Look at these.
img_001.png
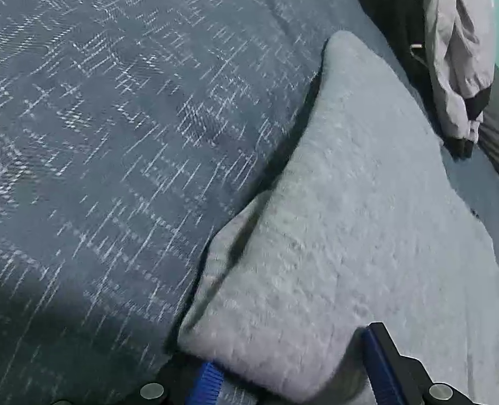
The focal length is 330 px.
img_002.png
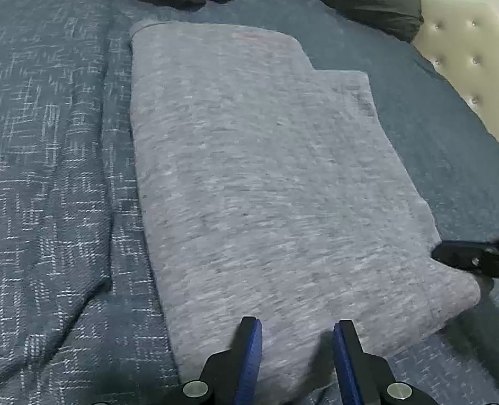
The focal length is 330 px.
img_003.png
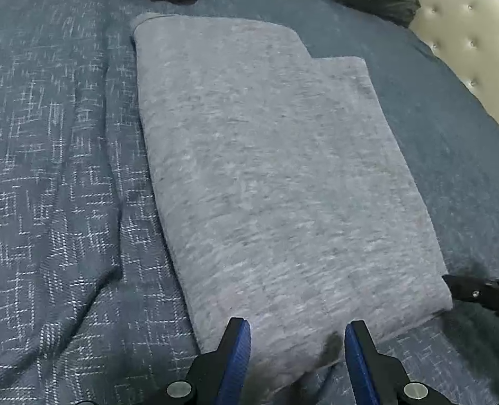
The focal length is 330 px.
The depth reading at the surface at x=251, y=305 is 5.4 inches.
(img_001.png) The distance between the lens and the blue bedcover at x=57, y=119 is 3.8 inches.
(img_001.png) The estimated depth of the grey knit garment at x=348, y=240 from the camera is 5.2 inches.
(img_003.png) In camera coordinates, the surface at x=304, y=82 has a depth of 10.8 inches.
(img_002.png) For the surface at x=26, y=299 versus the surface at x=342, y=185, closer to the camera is the surface at x=26, y=299.
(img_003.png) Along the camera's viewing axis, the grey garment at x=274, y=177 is 7.5 inches out.
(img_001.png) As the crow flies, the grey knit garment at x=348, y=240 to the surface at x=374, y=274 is 0.9 inches.
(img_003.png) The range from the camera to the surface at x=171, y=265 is 6.9 inches.
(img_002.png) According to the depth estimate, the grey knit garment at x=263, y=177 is 7.3 inches from the camera.
